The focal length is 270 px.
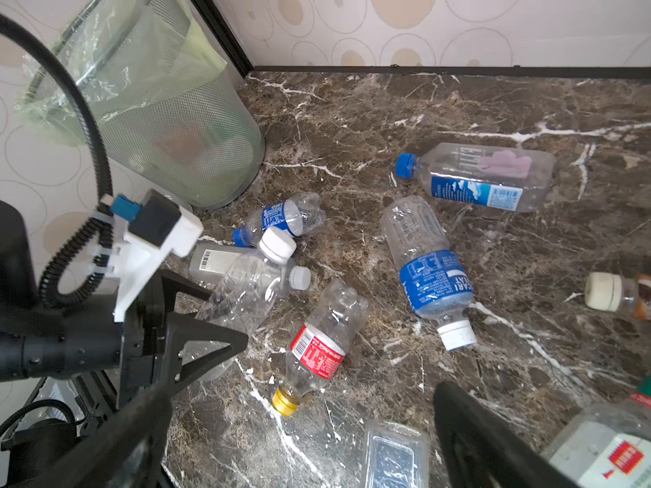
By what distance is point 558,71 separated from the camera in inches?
15.79

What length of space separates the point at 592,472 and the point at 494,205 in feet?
0.76

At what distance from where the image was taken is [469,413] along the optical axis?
0.08m

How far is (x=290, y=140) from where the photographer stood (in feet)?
1.75

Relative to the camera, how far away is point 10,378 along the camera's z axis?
0.17 meters

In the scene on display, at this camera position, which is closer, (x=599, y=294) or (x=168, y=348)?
(x=168, y=348)

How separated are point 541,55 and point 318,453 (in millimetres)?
583

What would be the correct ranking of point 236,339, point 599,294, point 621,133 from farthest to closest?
point 621,133 → point 599,294 → point 236,339

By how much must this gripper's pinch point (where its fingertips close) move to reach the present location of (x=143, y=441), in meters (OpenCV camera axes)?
(-0.045, 0.006, -0.017)

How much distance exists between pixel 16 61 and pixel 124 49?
308 mm

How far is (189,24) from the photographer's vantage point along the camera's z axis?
0.36m

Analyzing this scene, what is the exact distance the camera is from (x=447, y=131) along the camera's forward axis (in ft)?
1.37

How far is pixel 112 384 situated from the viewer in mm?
479

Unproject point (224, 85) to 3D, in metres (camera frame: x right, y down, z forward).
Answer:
(-0.164, -0.239, 0.424)

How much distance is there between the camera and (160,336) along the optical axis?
205 mm

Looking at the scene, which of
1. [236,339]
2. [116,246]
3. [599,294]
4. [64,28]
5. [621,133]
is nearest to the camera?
[116,246]

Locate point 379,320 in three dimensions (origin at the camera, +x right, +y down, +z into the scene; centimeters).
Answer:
(6.6, 9.1, 35.6)

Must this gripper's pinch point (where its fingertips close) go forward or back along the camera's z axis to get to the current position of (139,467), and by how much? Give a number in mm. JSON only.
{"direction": "back", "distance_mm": 18}

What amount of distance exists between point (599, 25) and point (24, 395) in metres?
1.15

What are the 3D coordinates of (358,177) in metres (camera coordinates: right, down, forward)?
(0.050, -0.101, 0.445)

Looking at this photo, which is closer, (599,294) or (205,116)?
(599,294)

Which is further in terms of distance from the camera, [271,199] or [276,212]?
[271,199]

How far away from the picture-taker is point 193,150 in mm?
417

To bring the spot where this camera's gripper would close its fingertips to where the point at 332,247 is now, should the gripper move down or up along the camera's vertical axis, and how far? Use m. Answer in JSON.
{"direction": "up", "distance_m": 0.045}

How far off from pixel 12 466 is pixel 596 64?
0.87 m

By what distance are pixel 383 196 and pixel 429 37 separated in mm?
270

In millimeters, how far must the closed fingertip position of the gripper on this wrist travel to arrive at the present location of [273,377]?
314
